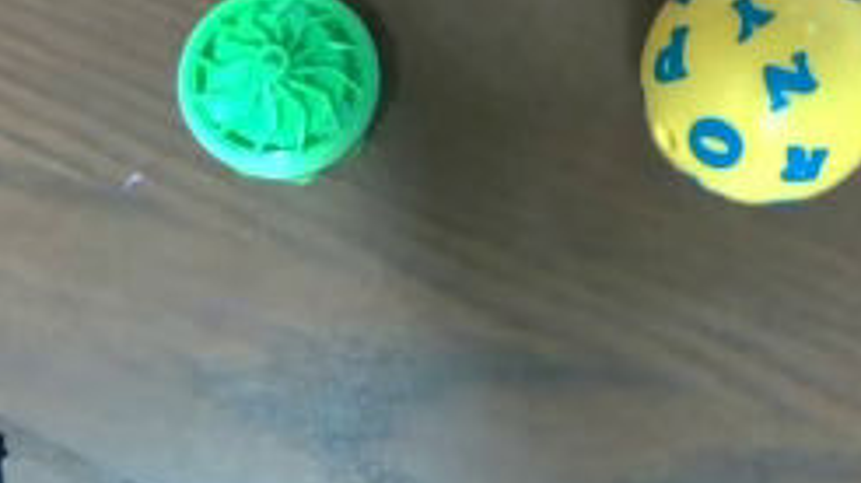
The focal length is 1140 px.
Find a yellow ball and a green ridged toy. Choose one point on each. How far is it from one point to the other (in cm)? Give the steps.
Yellow ball: pixel (764, 71), depth ≈ 26.7 cm
Green ridged toy: pixel (285, 57), depth ≈ 29.3 cm
Difference across the image ≈ 11.8 cm
Depth difference = 29.3 − 26.7 = 2.6 cm
Distance = √(difference across the image² + depth difference²) = √(11.8² + 2.6²) = 12.1 cm
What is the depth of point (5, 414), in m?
0.293
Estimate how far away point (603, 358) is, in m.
0.311
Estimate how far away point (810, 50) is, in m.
0.268
